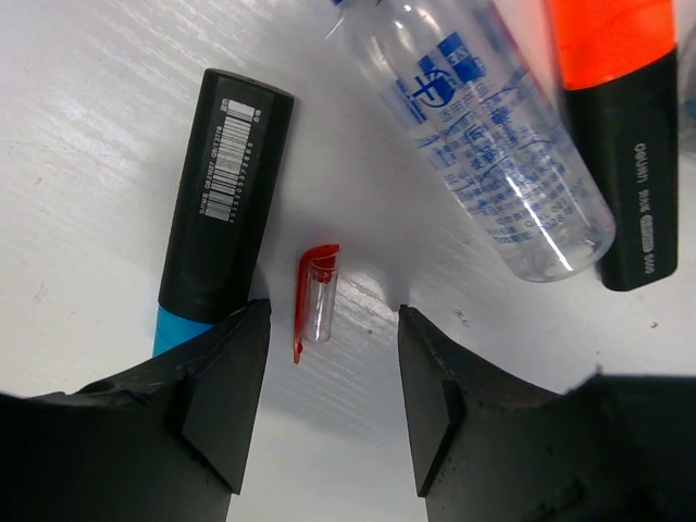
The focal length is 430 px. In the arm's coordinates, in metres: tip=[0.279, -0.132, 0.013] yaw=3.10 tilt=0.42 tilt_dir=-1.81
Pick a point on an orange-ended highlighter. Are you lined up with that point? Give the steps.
Orange-ended highlighter: at (621, 108)
Where the gripper would land: (330, 312)
Error right in the image ≈ 0.075 m
Error up in the image ≈ 0.069 m
Image right, in the arm's axes = (cos(yaw), sin(yaw)) = (cos(3.10), sin(3.10)) = (-0.999, 0.042)
Image up, in the arm's axes = (-sin(yaw), cos(yaw)) = (-0.042, -0.999)
Move = error right × image right + error up × image up = 0.075 × (-0.999, 0.042) + 0.069 × (-0.042, -0.999) = (-0.078, -0.066) m
Target = tip + move = (0.279, -0.132) + (-0.078, -0.066) = (0.201, -0.198) m
Length of the move = √((-0.078)² + (-0.066)²) = 0.102 m
Lined up (within 0.02 m)? 0.102 ≥ 0.02, so no
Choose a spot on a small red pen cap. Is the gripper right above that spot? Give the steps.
Small red pen cap: at (315, 298)
Where the gripper would land: (330, 312)
Error right in the image ≈ -0.005 m
Error up in the image ≈ 0.006 m
Image right, in the arm's axes = (cos(yaw), sin(yaw)) = (cos(3.10), sin(3.10)) = (-0.999, 0.042)
Image up, in the arm's axes = (-sin(yaw), cos(yaw)) = (-0.042, -0.999)
Move = error right × image right + error up × image up = -0.005 × (-0.999, 0.042) + 0.006 × (-0.042, -0.999) = (0.005, -0.006) m
Target = tip + move = (0.279, -0.132) + (0.005, -0.006) = (0.284, -0.138) m
Length of the move = √(0.005² + (-0.006)²) = 0.008 m
Lined up (within 0.02 m)? 0.008 < 0.02, so yes
